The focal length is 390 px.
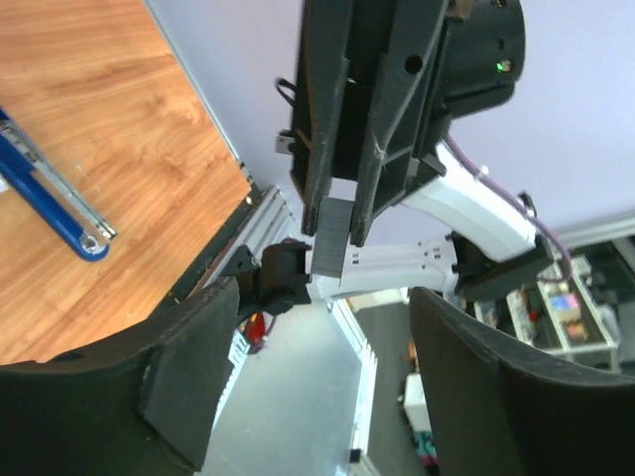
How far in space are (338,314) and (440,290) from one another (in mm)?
483

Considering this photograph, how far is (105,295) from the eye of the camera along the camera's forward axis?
414mm

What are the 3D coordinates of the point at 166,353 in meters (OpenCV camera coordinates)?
(-0.035, 0.025, 0.086)

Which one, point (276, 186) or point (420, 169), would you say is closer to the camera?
point (420, 169)

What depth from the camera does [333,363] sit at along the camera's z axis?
2.825 ft

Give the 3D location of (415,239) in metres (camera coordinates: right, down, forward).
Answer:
(0.208, -0.005, 0.881)

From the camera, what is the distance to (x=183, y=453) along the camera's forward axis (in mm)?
98

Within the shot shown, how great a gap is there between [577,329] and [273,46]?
4.292 m

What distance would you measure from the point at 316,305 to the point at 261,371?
261 millimetres

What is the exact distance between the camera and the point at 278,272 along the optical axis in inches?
20.20

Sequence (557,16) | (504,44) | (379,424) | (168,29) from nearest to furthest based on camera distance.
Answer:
(504,44) < (557,16) < (168,29) < (379,424)

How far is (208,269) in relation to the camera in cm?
58.1

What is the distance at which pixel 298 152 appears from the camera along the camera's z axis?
205 millimetres

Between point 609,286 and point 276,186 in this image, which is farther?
point 609,286

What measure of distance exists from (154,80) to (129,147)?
0.456 ft

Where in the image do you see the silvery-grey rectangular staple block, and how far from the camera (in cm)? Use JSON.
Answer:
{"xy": [332, 239], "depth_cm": 14.9}

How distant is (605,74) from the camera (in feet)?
1.952

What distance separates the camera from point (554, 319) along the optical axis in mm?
3979
